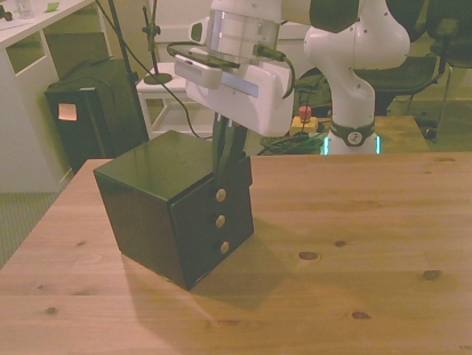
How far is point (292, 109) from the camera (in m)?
0.522
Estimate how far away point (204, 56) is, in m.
0.579
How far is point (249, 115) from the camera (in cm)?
53.4
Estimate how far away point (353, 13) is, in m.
0.571
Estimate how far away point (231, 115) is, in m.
0.563
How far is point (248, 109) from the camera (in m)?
0.535
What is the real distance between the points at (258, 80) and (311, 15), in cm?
13.4
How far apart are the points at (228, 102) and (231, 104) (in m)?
0.008
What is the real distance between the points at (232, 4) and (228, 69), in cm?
7.4
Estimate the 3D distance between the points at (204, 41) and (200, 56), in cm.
4.1
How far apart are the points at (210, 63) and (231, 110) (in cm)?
7.5
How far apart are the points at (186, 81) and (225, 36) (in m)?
0.137
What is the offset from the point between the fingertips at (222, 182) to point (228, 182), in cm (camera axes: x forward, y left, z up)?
-0.4, -0.9, 0.0
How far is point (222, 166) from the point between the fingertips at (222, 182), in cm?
3.2
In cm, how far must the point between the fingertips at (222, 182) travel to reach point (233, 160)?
4.1
